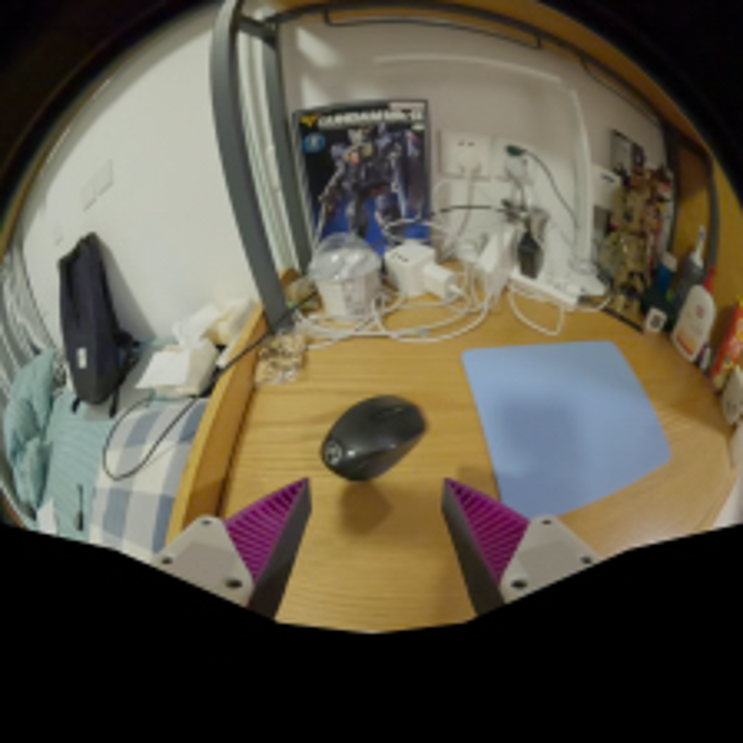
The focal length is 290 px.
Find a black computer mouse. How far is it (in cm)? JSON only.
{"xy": [373, 436], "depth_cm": 24.0}
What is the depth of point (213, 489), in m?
0.23
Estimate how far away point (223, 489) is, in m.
0.25
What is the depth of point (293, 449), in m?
0.28
